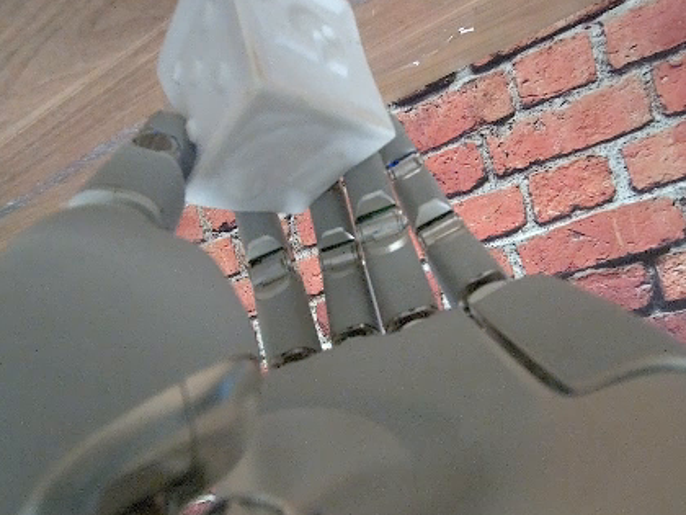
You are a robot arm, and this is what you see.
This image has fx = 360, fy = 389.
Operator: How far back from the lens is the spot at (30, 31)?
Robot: around 6.4 in
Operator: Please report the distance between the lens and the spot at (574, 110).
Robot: around 18.8 in
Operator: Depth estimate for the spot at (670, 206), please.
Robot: around 18.7 in
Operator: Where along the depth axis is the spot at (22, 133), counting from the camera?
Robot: around 9.2 in
